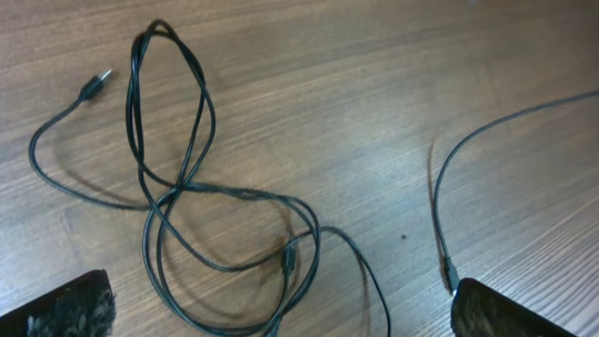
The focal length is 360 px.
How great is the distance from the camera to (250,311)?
11.57 inches

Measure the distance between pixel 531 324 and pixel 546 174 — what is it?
48.1cm

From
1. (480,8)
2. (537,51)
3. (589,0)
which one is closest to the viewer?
(480,8)

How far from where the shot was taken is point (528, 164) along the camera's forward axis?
457mm

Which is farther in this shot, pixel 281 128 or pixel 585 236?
pixel 585 236

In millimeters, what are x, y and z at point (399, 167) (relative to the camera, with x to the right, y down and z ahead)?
(103, -1, 377)

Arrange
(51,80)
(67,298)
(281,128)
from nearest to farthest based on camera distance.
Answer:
(67,298)
(51,80)
(281,128)

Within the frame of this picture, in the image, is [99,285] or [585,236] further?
[585,236]

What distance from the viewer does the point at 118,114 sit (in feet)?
0.91

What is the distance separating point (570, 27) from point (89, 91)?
64.7cm

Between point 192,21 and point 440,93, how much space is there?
28.0 centimetres

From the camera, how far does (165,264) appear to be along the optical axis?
274 mm

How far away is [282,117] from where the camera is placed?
1.096ft

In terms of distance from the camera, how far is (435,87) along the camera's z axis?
41.6 cm

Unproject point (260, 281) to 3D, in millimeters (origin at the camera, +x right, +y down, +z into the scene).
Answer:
(-33, 95, 301)

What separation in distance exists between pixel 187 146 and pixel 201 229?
70 millimetres

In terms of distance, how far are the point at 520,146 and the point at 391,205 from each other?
0.21 meters

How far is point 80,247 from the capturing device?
0.25 meters

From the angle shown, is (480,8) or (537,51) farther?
(537,51)

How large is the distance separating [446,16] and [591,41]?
293 millimetres

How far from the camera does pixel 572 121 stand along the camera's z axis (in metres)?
0.51

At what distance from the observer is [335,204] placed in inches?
13.42

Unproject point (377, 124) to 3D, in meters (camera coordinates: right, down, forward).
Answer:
(0.080, -0.046, 0.375)
